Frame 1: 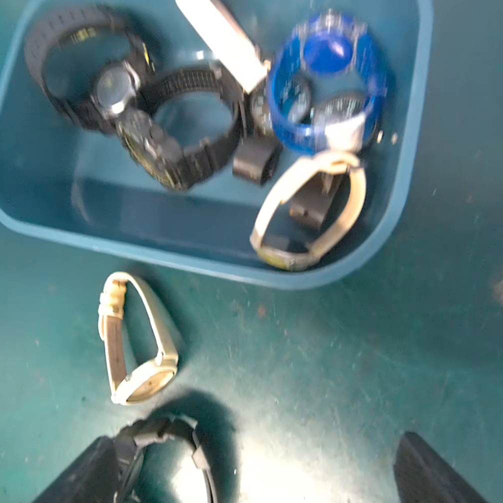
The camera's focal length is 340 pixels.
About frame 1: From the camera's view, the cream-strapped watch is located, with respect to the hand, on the left.
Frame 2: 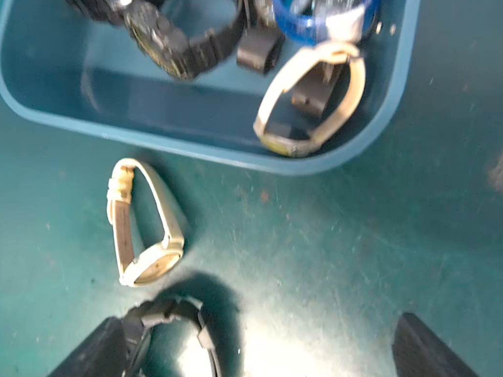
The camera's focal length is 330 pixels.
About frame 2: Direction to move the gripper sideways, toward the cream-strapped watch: left.
